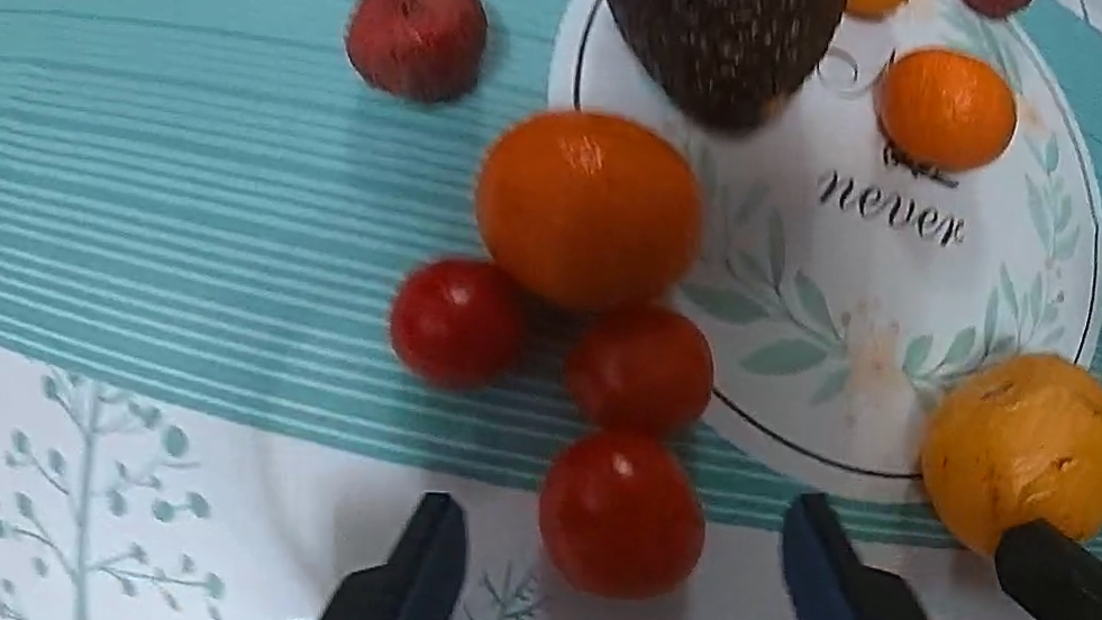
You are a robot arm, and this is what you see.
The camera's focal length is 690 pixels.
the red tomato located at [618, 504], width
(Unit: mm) about 32 millimetres
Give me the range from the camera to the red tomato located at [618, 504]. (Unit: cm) about 12.5 centimetres
